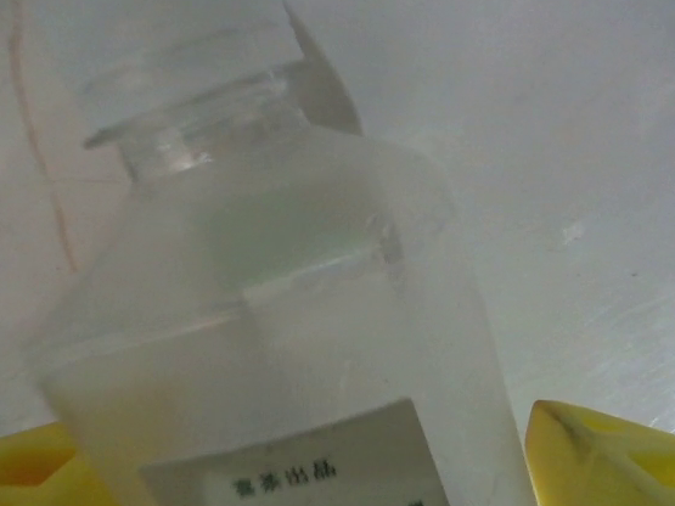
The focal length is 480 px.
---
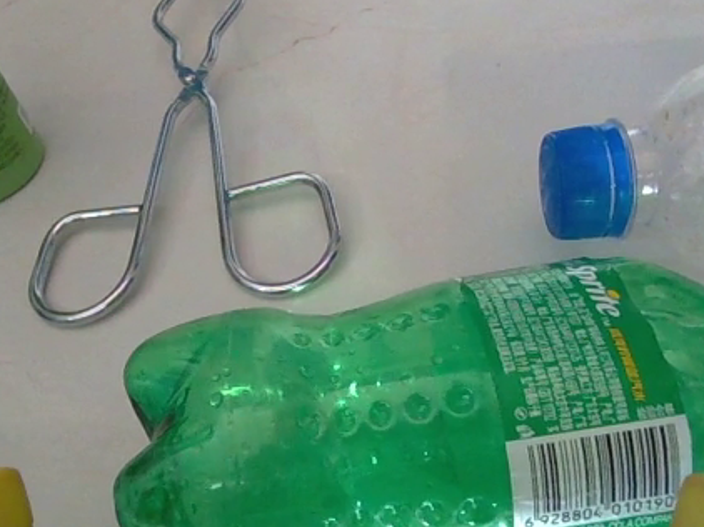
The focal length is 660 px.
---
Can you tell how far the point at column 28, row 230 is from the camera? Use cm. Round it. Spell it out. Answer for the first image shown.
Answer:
eleven centimetres
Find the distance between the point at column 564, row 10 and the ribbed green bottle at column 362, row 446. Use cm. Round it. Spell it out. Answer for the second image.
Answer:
twenty-four centimetres
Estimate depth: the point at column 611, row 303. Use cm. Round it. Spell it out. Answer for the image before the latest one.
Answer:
ten centimetres
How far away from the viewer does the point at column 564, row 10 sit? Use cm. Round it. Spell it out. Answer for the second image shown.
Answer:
twenty-eight centimetres
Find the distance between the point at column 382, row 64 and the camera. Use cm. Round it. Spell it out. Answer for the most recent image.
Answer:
twenty-seven centimetres
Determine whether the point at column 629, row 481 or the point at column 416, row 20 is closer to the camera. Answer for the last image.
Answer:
the point at column 629, row 481
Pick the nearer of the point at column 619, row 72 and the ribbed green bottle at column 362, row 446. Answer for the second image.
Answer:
the ribbed green bottle at column 362, row 446
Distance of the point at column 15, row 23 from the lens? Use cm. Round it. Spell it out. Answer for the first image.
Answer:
nine centimetres
